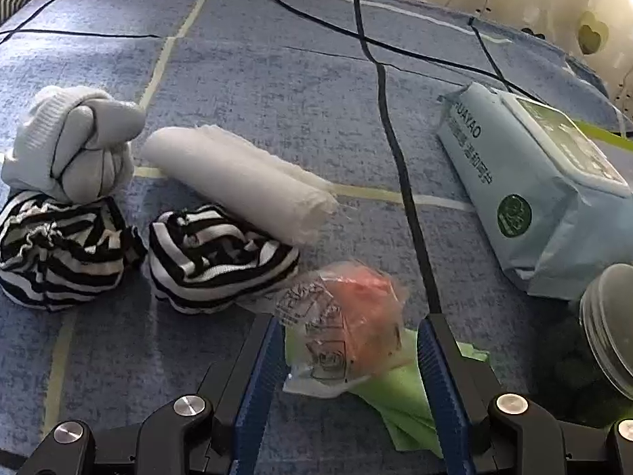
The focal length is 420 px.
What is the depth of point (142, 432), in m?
0.066
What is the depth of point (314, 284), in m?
0.153
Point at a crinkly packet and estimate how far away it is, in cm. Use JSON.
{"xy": [349, 320], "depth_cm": 14.5}
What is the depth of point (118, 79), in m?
0.250
